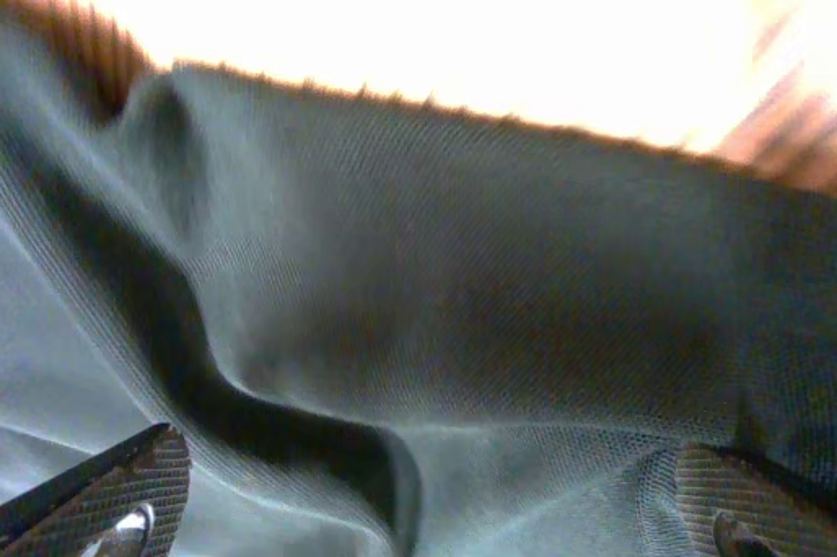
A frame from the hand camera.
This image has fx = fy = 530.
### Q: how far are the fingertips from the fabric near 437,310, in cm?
2.6 cm

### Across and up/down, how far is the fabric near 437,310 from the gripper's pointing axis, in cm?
right by 0.1 cm, then up by 2.1 cm

